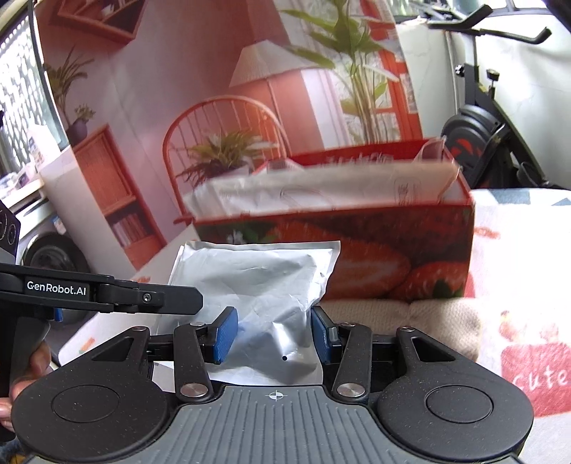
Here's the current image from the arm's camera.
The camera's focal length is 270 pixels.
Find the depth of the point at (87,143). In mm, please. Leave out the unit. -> 733
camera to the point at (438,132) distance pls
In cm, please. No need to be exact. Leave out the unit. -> 107
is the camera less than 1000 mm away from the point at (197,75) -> yes
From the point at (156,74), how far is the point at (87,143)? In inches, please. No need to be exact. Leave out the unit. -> 14
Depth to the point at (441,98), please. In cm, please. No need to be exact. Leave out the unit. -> 98
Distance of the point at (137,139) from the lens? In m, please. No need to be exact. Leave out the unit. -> 0.76
